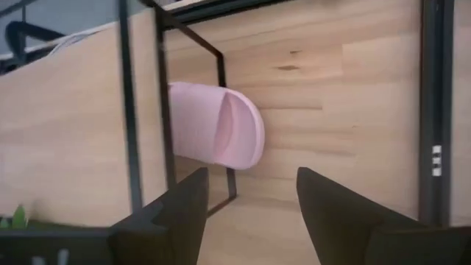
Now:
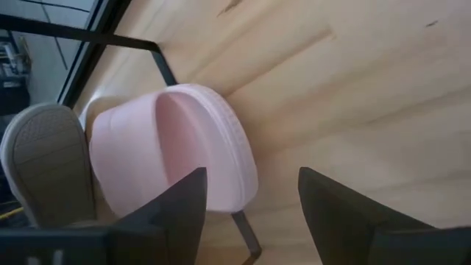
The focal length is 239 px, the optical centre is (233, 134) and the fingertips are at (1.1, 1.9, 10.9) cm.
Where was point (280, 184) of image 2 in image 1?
[267, 164]
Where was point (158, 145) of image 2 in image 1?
[217, 121]
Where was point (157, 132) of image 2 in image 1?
[219, 114]
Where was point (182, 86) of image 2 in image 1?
[239, 94]
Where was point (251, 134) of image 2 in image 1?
[265, 135]
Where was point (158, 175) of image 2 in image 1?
[211, 138]
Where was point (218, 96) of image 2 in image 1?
[256, 109]
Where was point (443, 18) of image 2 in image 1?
[362, 126]
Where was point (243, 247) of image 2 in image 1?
[226, 192]
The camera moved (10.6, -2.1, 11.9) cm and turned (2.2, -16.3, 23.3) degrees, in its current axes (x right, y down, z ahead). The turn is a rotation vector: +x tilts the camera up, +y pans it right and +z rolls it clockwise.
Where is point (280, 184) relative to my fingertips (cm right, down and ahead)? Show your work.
Match in image 1: (267, 164)
Lens distortion: small
With the camera's turn undone = (267, 164) rotated by (-2.2, 16.3, -23.3) degrees = (352, 144)
Disparity in x = 352 - 280 = 72 px
Pixels from centre = 352 - 233 = 119 px
Depth = (focal length * move right - pixels from centre * move ahead) / disparity = (239 * 10.6 - 119 * 11.9) / 72 = (2533.4 - 1416.1) / 72 = 1117.3 / 72 = 15.5 cm
Right of the camera = (x - centre x) * depth / focal length = (280 - 233) * 15.5 / 239 = 3.0 cm
Down from the camera = (y - centre y) * depth / focal length = (184 - 134) * 15.5 / 239 = 3.2 cm
From the fingertips = (right, down, depth) - fingertips = (3.0, 3.2, 15.5) - (1.1, 1.9, 10.9) = (1.9, 1.3, 4.6) cm
If I closed now, would that point be between the fingertips? no
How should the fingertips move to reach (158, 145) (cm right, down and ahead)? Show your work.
Match in image 1: (217, 121)
Lens distortion: small
With the camera's turn undone = (217, 121) rotated by (-2.2, 16.3, -23.3) degrees = (282, 123)
Disparity in x = 282 - 158 = 124 px
Pixels from centre = 282 - 233 = 49 px
Depth = (focal length * move right - pixels from centre * move ahead) / disparity = (239 * 10.6 - 49 * 11.9) / 124 = (2533.4 - 583.1) / 124 = 1950.3 / 124 = 15.7 cm
Right of the camera = (x - centre x) * depth / focal length = (158 - 233) * 15.7 / 239 = -4.9 cm
Down from the camera = (y - centre y) * depth / focal length = (145 - 134) * 15.7 / 239 = 0.7 cm
From the fingertips = (right, down, depth) - fingertips = (-4.9, 0.7, 15.7) - (1.1, 1.9, 10.9) = (-6.0, -1.2, 4.8) cm
If I closed now, would that point be between the fingertips? no
